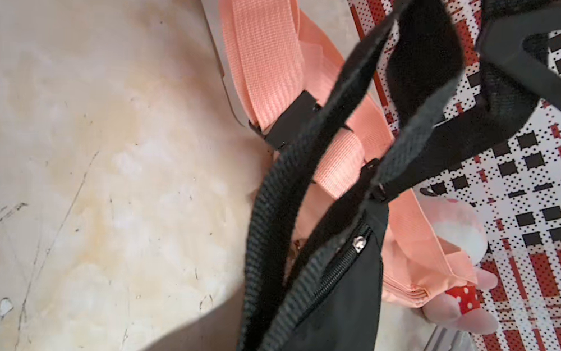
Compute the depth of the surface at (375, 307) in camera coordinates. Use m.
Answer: 0.369 m
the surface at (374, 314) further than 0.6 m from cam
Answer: no
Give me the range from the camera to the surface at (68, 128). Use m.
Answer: 0.211 m
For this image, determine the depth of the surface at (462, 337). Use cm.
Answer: 65.9 cm
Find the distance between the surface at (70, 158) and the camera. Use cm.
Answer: 20.7 cm
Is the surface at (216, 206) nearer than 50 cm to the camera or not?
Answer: yes
